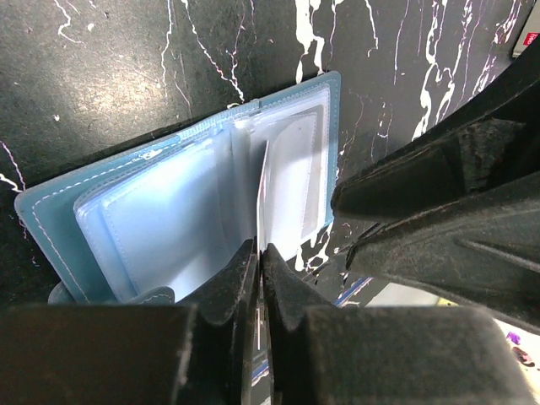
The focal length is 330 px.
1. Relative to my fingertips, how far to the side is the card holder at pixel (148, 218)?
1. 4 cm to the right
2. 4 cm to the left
2. 4 cm to the left
